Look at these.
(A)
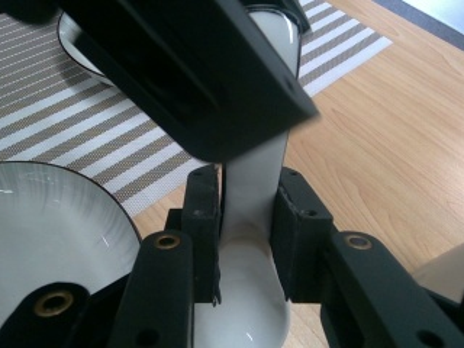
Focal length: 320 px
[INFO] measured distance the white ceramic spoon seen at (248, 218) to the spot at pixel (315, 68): 29 centimetres
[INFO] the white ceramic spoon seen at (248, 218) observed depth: 9 centimetres
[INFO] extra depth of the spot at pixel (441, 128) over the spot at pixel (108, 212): 12 centimetres
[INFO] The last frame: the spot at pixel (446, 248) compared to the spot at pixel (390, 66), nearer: The spot at pixel (446, 248)
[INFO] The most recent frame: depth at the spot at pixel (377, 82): 34 centimetres
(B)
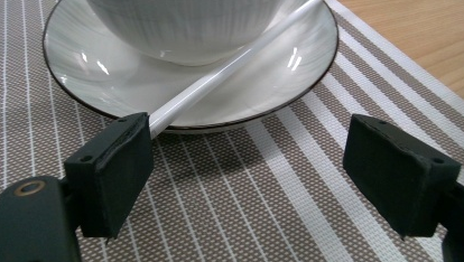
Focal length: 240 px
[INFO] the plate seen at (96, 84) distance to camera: 14 centimetres
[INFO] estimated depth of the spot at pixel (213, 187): 13 centimetres
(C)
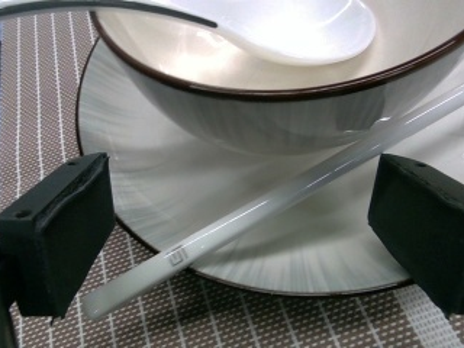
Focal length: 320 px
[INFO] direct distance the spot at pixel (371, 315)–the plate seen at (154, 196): 9 centimetres
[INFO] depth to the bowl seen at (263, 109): 7 centimetres
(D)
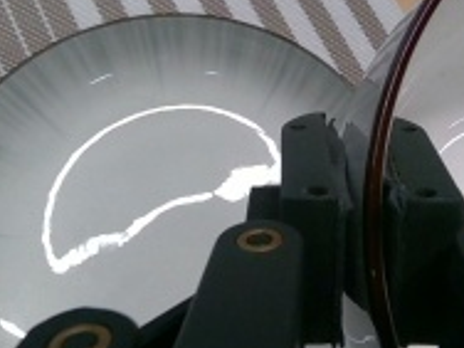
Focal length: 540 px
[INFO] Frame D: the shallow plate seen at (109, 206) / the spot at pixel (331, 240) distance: 17 centimetres
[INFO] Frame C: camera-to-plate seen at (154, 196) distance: 12 centimetres
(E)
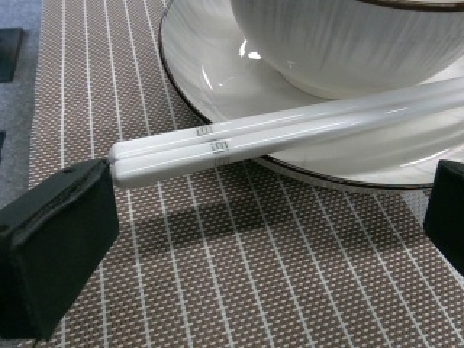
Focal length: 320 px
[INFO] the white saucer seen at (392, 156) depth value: 14 centimetres
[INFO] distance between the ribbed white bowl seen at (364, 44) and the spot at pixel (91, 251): 10 centimetres
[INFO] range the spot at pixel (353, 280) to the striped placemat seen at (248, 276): 4 centimetres
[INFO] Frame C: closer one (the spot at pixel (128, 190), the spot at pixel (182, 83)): The spot at pixel (182, 83)
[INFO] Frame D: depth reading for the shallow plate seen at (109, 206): 23 centimetres
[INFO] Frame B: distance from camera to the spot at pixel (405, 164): 7 centimetres
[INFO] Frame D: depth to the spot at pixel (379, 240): 7 centimetres
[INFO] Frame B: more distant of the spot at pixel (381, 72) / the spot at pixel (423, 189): The spot at pixel (381, 72)
